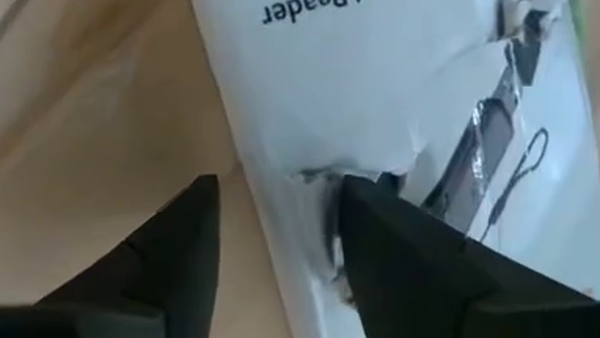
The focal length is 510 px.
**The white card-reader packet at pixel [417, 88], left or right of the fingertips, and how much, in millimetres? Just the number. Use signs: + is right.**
25

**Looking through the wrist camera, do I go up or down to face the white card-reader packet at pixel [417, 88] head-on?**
up

